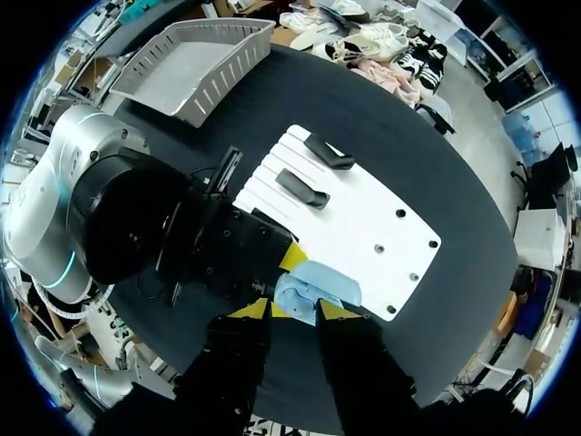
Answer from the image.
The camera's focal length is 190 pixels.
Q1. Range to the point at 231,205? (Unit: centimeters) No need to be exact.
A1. ~12 centimeters

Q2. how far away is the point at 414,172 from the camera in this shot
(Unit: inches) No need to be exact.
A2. ~10 inches

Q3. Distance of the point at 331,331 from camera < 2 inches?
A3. no

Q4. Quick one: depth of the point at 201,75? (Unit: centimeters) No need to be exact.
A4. ~18 centimeters

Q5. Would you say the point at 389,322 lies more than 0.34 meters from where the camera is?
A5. no

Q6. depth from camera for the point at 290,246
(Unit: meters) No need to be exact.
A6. ~0.12 meters

